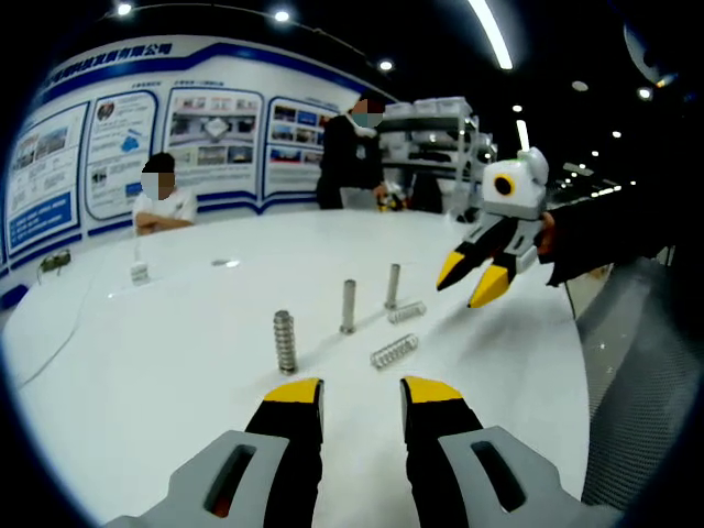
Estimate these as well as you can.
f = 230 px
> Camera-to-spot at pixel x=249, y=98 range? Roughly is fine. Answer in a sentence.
Relative to the camera, the spot at pixel x=249, y=98 sits at a depth of 62 inches.
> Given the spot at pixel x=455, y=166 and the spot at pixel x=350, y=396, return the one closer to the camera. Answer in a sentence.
Checking the spot at pixel x=455, y=166 against the spot at pixel x=350, y=396, the one with less depth is the spot at pixel x=350, y=396.
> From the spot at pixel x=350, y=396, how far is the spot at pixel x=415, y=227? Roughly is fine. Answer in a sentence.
From the spot at pixel x=350, y=396 to the spot at pixel x=415, y=227 it is 34 inches.
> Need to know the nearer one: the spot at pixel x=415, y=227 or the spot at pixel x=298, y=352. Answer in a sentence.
In the comparison between the spot at pixel x=415, y=227 and the spot at pixel x=298, y=352, the closer to the camera is the spot at pixel x=298, y=352.
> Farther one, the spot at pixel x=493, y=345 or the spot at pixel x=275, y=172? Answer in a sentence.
Of the pair the spot at pixel x=493, y=345 and the spot at pixel x=275, y=172, the one farther out is the spot at pixel x=275, y=172.
